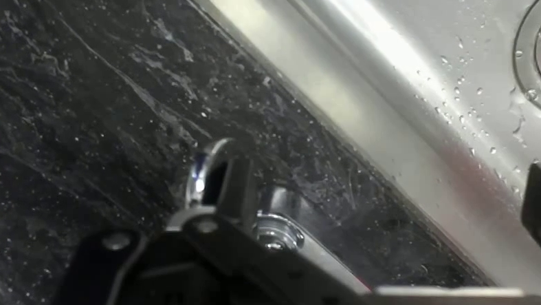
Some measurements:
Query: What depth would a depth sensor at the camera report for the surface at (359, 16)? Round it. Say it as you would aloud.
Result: thirty-three centimetres
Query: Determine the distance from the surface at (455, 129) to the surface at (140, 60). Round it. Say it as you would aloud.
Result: twenty-three centimetres
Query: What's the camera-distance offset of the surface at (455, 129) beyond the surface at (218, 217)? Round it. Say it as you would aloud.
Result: twenty-four centimetres
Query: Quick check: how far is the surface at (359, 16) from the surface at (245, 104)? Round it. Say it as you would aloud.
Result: thirteen centimetres
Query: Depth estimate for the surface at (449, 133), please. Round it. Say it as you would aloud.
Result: thirty-six centimetres
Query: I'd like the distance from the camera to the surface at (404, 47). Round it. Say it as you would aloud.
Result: thirty-four centimetres
